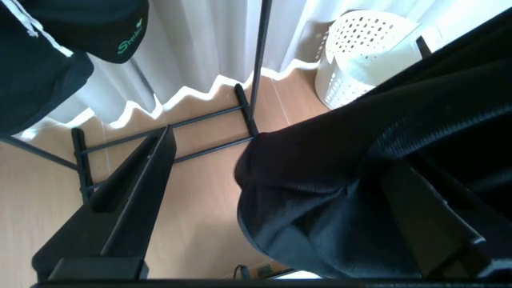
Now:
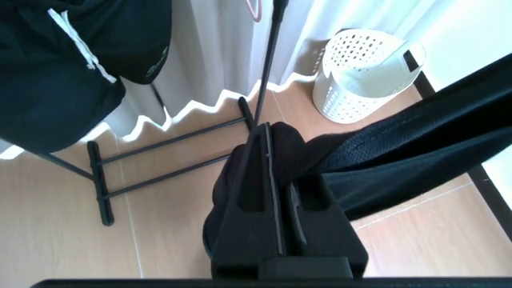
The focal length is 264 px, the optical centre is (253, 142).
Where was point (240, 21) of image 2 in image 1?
out of view
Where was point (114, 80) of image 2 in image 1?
[69, 53]
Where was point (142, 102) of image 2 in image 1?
[130, 86]
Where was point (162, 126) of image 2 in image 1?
[151, 113]
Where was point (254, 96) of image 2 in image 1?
[251, 83]
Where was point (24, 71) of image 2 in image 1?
out of view
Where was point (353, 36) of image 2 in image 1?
[360, 18]
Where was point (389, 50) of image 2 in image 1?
[400, 35]
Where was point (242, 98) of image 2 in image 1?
[238, 85]
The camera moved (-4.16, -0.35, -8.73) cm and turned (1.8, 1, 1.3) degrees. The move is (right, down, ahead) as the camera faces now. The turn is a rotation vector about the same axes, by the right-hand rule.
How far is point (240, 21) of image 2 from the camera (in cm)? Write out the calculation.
Match in image 1: out of view, so can't triangulate
Estimated depth ~ 87.9 cm
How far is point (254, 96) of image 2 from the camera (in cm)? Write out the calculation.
Match in image 1: (251, 83)
Lens distortion: small
With the camera's turn undone = (251, 83) rotated by (-1.8, -1, -1.3) degrees = (245, 92)
Parallax in x = 245 - 254 = -9 px, too small to triangulate
Estimated depth ~ 138.7 cm
